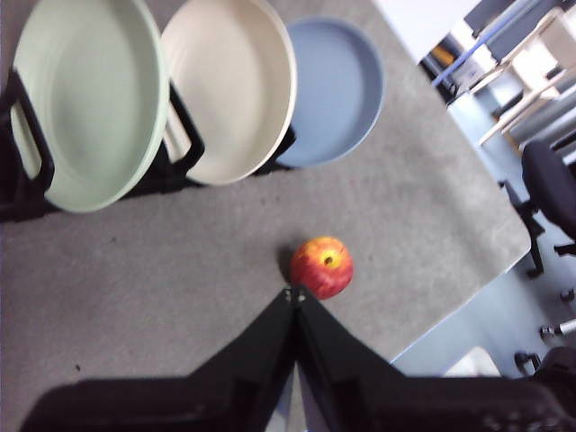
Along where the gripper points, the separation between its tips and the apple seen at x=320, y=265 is 0.292m.
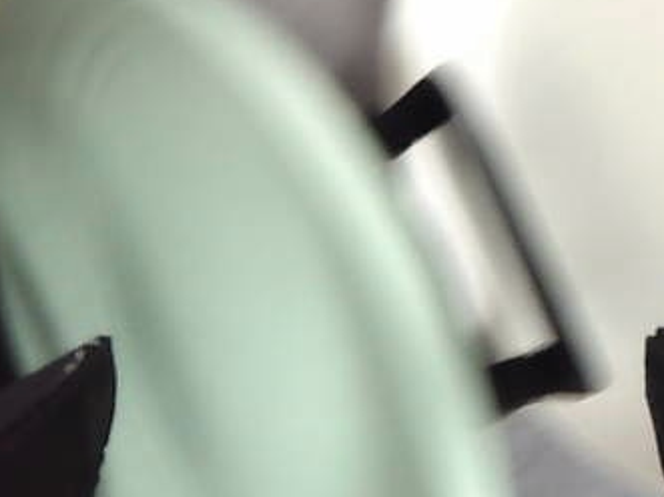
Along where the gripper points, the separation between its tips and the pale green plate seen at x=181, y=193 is 0.082m.
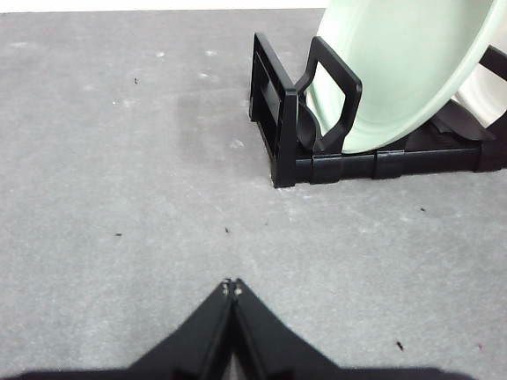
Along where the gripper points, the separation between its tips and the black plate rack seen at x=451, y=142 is 0.220m.
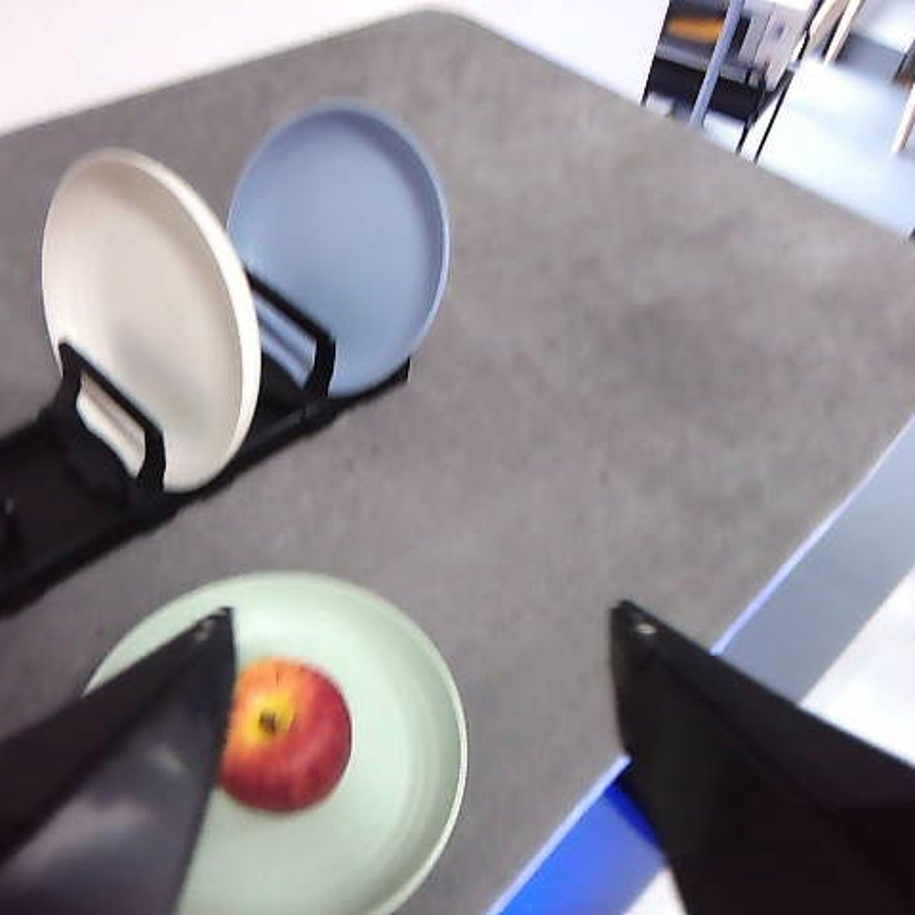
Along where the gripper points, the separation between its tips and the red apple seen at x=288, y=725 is 0.227m.
